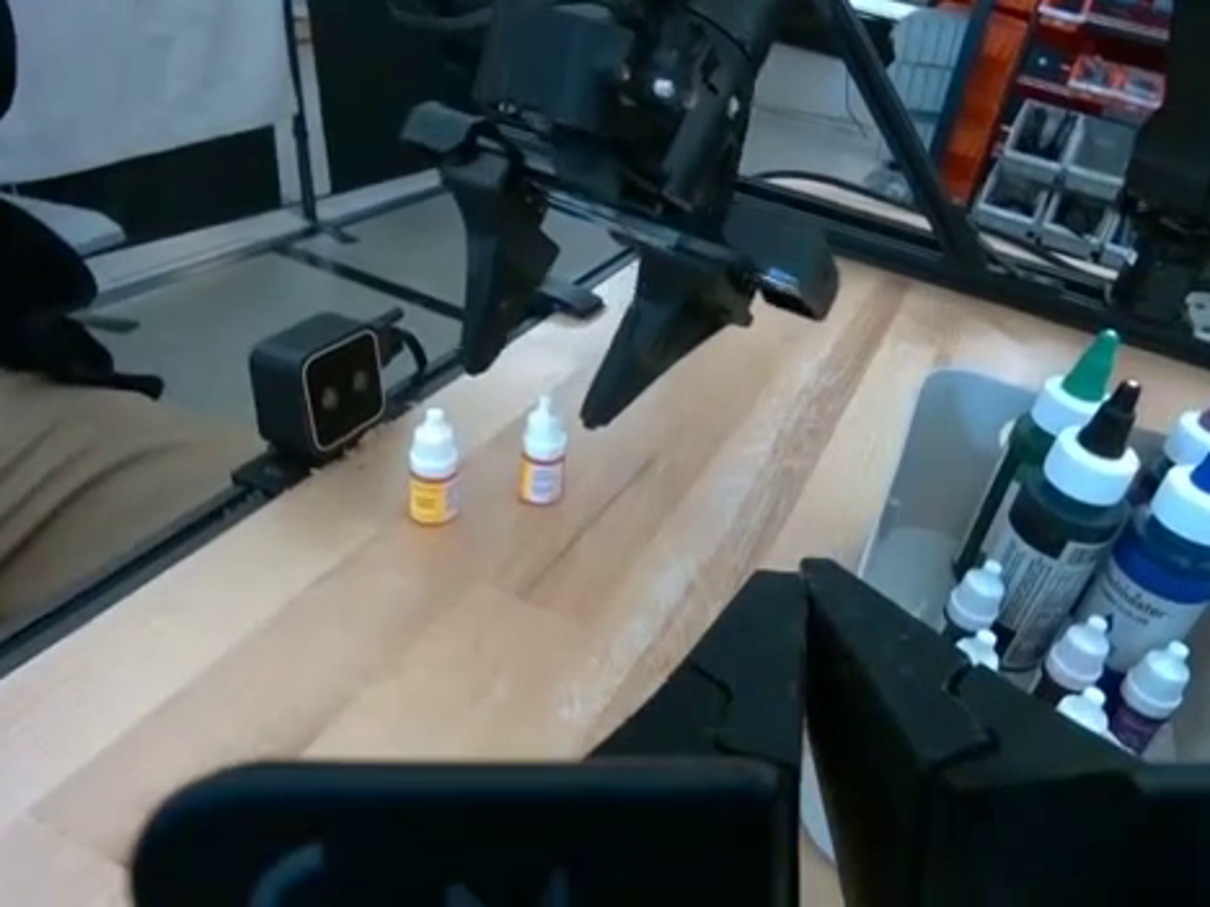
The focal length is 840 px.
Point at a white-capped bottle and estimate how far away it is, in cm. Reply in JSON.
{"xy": [1159, 678], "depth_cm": 27.2}
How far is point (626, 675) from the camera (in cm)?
28.8
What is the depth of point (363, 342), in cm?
34.9
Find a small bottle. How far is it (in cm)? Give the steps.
Position in the image: (544, 430)
Endpoints: (538, 505), (550, 400)
Size in the image = √((550 − 538)² + (505 − 400)²) = 106 px
Actual size ≈ 4.5 cm
Depth = focal length × actual size ÷ size in the image = 840 × 4.5 ÷ 106 = 35.7 cm
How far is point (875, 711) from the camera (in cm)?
7.1
